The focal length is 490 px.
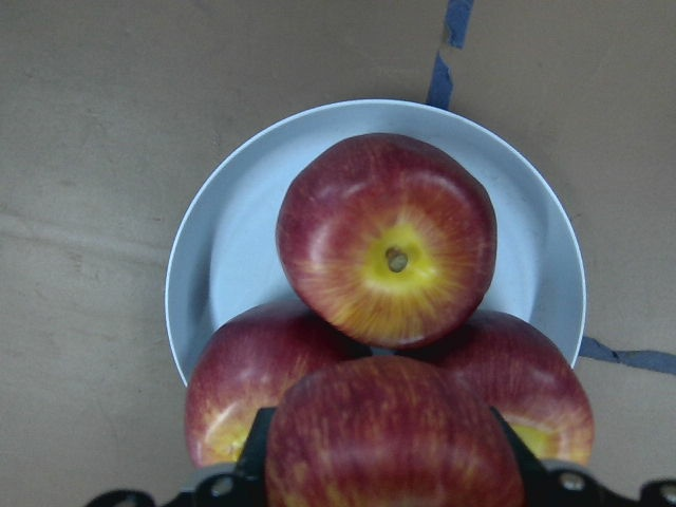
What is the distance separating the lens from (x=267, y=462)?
11.4cm

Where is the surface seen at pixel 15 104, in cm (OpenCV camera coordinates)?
(-14.9, -6.6, 22.0)

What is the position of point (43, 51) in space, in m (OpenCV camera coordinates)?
(-0.133, -0.088, 0.214)

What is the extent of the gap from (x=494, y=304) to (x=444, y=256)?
8.6 cm

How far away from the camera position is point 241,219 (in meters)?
0.22

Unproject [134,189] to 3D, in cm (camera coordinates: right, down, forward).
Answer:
(-9.7, -2.8, 22.6)

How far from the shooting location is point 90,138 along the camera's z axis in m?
0.22

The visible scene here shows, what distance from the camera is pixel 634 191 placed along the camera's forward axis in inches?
8.56

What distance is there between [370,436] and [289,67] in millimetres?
162

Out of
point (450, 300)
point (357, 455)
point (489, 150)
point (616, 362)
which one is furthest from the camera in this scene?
point (616, 362)

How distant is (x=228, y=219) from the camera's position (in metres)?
0.22

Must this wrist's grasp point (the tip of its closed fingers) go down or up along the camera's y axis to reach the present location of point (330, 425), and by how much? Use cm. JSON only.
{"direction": "up", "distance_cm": 2.0}

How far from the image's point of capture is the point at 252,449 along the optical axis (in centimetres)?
11.9

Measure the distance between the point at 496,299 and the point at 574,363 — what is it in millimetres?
42

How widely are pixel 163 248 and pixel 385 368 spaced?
0.481 feet

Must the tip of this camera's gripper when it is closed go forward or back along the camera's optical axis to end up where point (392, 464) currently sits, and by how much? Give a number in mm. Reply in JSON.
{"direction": "back", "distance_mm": 56}

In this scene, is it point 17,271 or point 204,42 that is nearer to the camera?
point 204,42

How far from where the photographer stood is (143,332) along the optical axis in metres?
0.24

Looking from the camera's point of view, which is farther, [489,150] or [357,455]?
[489,150]

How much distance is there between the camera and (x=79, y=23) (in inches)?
8.30

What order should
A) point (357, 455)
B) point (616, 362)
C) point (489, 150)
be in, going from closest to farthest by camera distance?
point (357, 455), point (489, 150), point (616, 362)

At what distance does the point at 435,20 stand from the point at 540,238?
10.4cm

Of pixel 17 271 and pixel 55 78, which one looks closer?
pixel 55 78

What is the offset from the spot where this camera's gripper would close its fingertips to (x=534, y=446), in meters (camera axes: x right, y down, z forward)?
(0.055, 0.008, 0.008)

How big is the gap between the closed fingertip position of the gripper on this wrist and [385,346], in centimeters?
2.8

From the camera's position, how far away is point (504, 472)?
0.11 m

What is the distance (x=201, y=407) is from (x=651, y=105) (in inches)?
8.72
